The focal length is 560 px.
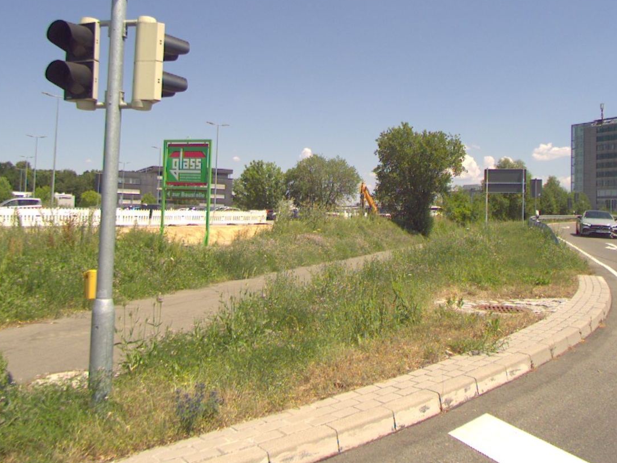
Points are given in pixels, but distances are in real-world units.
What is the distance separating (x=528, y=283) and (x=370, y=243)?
718 inches

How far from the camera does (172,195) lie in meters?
17.6

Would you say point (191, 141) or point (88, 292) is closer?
point (88, 292)

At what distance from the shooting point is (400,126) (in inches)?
1598

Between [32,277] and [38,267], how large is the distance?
13.5 inches

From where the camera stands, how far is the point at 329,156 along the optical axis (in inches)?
3039

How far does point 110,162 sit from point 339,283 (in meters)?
6.09

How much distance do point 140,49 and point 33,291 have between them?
21.3 ft

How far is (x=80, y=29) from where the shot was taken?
12.4 ft

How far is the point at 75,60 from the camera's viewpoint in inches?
149

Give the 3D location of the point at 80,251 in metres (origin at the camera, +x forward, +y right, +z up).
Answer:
(10.88, -4.42, -0.38)

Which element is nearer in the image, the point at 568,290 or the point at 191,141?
the point at 568,290

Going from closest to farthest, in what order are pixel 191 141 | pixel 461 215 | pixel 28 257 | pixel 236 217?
pixel 28 257
pixel 191 141
pixel 236 217
pixel 461 215

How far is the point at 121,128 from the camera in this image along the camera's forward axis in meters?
3.95

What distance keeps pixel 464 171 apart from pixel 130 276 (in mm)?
35401

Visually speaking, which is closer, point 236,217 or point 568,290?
point 568,290

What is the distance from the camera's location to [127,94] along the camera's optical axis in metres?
3.98

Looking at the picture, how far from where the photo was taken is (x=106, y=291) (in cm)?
994

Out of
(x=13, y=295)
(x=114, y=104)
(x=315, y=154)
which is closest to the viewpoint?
(x=114, y=104)

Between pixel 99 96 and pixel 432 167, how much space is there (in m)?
37.6

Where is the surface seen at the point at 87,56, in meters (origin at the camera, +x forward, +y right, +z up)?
(3.93, -1.59, 1.21)

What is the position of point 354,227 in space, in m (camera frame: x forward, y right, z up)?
(30.45, 2.48, 0.22)

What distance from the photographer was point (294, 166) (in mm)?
75692
